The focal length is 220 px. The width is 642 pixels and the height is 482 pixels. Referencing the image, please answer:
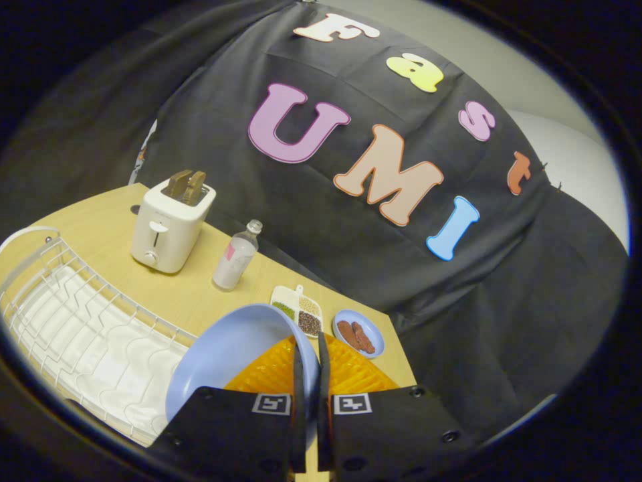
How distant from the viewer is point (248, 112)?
60.5cm

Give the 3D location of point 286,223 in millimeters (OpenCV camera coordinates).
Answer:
(-124, -71, 780)

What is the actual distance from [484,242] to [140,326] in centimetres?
118.8

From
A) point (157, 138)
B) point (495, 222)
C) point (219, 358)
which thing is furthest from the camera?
point (495, 222)

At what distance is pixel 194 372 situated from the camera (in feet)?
0.562

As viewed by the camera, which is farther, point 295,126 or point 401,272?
point 401,272

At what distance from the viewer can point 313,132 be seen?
25.78 inches

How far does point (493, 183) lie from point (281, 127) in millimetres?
908

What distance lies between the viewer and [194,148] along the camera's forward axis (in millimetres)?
633

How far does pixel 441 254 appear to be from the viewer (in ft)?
2.688

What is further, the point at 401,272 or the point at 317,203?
the point at 401,272

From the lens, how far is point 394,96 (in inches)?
23.31

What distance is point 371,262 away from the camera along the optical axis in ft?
2.734

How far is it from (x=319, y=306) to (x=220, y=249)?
34.7cm

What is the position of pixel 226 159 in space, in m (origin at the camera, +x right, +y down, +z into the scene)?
(-0.329, -0.333, 0.673)

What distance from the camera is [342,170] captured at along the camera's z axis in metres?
0.708

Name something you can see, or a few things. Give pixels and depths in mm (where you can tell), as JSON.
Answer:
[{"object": "light blue plate", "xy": [228, 355], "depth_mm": 194}, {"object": "small blue dish", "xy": [359, 333], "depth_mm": 574}, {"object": "white wire dish rack", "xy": [82, 321]}, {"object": "clear bottle", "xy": [237, 258]}, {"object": "white toaster", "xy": [170, 223], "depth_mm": 337}]

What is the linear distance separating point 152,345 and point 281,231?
2.025 ft
